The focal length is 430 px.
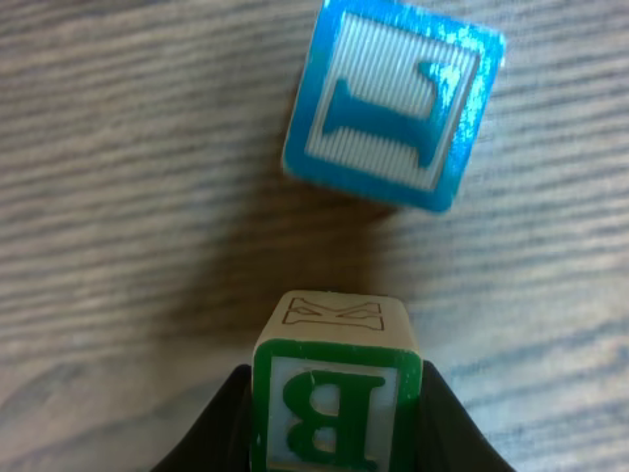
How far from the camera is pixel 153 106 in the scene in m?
0.102

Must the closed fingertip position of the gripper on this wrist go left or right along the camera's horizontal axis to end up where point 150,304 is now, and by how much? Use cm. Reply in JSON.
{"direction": "left", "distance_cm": 4.4}

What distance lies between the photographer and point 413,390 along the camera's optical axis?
2.91 inches

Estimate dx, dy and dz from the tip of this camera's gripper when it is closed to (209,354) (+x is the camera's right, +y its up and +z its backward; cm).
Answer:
(-2.9, 0.3, -1.7)

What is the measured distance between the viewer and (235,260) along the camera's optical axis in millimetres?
107

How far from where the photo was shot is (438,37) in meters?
0.064

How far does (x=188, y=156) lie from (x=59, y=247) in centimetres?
4.2

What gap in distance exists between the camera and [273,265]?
0.106 meters

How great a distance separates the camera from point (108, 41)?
0.329ft

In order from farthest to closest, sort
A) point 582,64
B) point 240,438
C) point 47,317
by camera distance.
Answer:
1. point 47,317
2. point 582,64
3. point 240,438

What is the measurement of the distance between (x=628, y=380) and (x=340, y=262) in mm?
78

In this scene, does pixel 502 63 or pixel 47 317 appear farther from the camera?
pixel 47 317

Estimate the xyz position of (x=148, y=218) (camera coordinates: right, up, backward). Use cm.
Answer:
(-4.1, 0.4, -10.7)

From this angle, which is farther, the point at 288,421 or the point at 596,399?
the point at 596,399

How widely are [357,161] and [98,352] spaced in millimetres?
90

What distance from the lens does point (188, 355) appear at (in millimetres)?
113

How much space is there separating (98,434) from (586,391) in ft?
0.429

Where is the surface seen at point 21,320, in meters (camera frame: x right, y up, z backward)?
(-0.078, -0.023, -0.115)

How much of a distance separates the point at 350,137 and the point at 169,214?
5.7 cm

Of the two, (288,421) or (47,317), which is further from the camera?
(47,317)

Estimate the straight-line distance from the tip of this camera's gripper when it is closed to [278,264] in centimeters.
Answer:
3.1

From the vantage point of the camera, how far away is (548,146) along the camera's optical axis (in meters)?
0.095

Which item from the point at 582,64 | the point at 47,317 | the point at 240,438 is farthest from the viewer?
the point at 47,317

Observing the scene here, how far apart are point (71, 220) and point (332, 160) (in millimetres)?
76

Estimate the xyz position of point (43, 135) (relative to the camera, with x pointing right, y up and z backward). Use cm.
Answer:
(-6.6, 2.5, -10.6)

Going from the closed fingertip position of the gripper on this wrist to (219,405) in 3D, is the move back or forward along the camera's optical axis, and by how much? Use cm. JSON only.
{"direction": "back", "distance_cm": 2.2}

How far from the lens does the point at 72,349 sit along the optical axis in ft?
0.379
